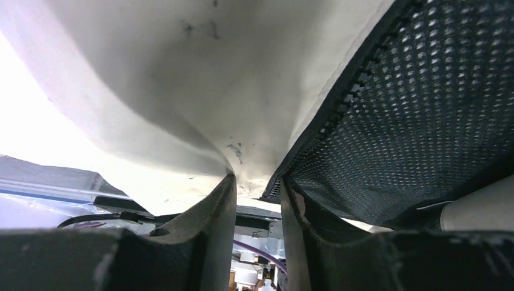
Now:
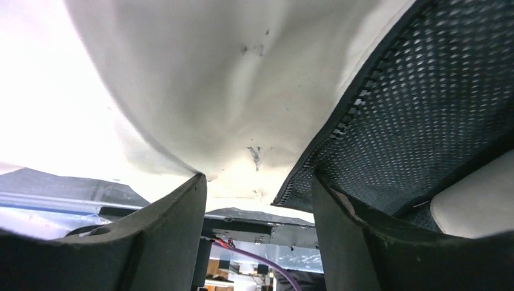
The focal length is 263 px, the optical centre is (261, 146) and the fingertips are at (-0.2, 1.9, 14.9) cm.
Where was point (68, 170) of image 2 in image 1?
[53, 162]
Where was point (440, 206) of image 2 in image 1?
[451, 210]
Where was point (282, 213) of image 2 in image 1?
[275, 209]
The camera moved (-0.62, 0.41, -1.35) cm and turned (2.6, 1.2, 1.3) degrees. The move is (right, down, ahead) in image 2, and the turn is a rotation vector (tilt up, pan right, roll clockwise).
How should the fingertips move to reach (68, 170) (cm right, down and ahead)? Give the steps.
In image 1: (53, 162)
Lens distortion: small
Corrected for the turn = (53, 162) rotated by (-2.6, -1.2, -1.3) degrees = (44, 179)
Shift in x = 44 - 68 = -24 px
Pixels from centre = 44 - 261 = -217 px
Depth = (focal length * move right - pixels from centre * move ahead) / shift = (263 * (-0.62) - (-217) * (-1.35)) / (-24) = (-163.06 - 292.95) / (-24) = -456.01 / (-24) = 19.0 cm
Right of the camera: about -14.1 cm
Down from the camera: about 1.8 cm
From the fingertips = (right, down, depth) - fingertips = (-14.1, 1.8, 19.0) - (-0.2, 1.9, 14.9) = (-13.9, -0.1, 4.1) cm
If I closed now, would that point be between the fingertips? no
